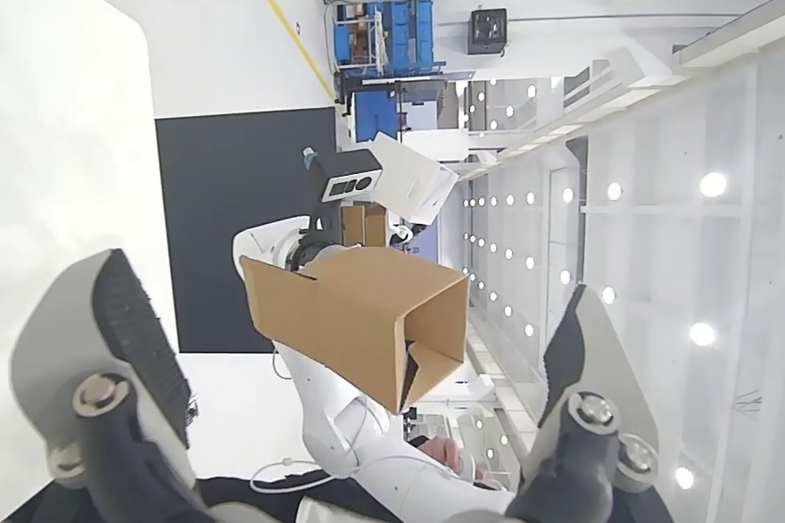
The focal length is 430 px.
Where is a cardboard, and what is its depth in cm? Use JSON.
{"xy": [375, 316], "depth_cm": 26.9}
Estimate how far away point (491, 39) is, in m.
4.848
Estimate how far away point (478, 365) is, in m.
7.197
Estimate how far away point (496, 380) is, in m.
6.988
